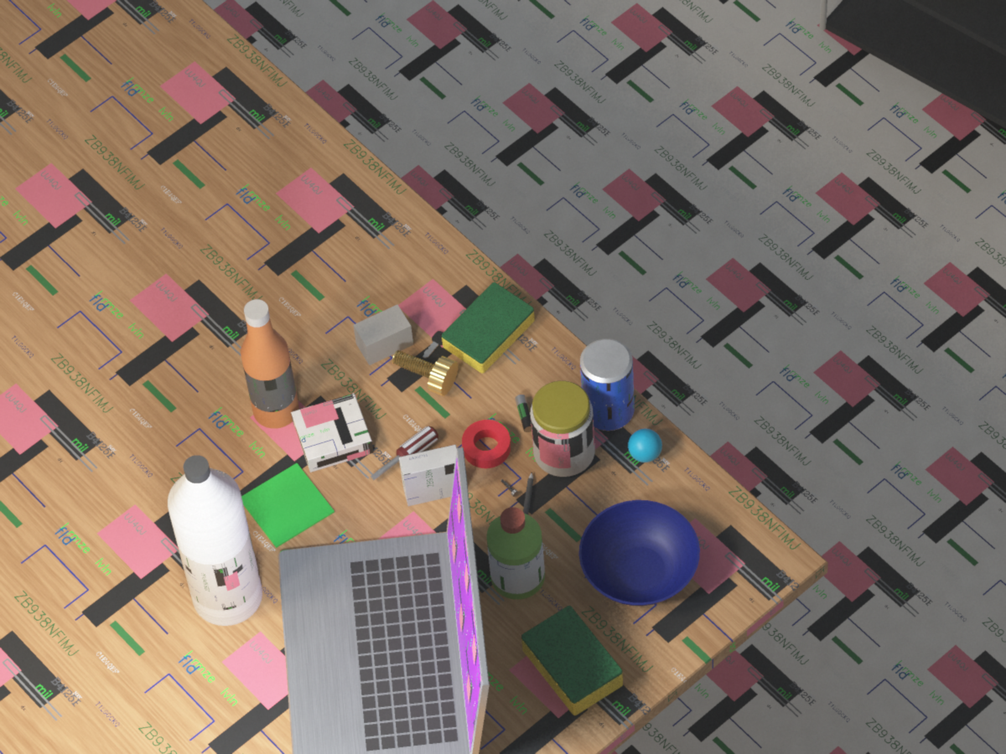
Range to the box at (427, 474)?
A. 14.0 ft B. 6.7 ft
A
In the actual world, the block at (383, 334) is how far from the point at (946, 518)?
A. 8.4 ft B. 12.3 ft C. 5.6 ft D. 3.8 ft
D
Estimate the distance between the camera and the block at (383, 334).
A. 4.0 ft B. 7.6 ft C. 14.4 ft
C
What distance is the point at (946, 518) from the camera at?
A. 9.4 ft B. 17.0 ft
B
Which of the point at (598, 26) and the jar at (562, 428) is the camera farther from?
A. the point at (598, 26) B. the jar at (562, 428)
A
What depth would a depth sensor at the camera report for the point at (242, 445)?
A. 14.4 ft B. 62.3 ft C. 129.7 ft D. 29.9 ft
A
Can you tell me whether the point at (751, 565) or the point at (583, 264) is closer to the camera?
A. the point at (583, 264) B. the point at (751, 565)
B
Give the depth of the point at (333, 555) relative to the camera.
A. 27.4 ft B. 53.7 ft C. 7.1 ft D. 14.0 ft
D
